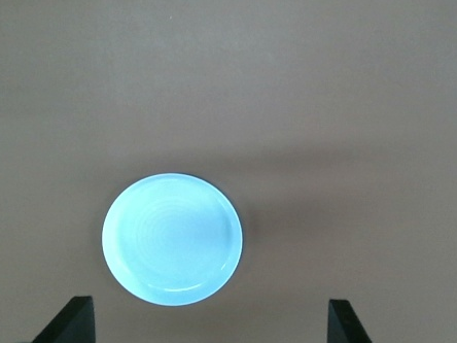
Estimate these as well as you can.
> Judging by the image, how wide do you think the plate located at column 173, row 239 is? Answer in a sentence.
Side to side, the width of the plate located at column 173, row 239 is about 19 centimeters.
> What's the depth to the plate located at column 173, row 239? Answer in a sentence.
The estimated depth of the plate located at column 173, row 239 from the camera is 54 centimeters.
